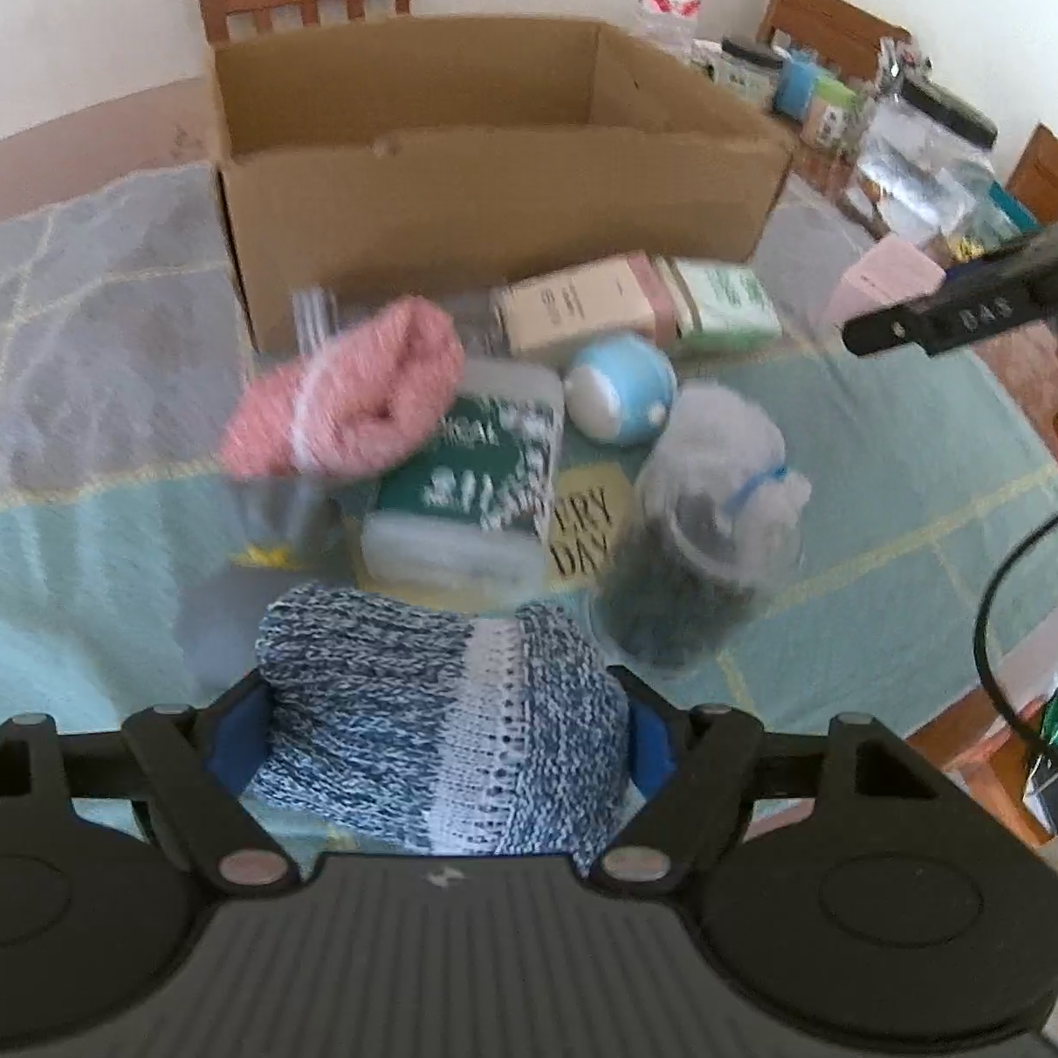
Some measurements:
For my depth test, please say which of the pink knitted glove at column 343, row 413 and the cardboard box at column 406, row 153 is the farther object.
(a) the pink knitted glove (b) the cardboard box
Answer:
(b) the cardboard box
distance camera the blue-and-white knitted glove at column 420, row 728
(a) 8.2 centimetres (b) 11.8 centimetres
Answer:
(b) 11.8 centimetres
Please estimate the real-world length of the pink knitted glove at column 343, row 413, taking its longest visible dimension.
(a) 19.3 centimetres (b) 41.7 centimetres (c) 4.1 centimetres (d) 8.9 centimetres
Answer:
(d) 8.9 centimetres
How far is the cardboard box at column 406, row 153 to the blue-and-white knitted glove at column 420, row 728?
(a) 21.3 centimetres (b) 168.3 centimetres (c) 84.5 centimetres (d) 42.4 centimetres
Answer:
(a) 21.3 centimetres
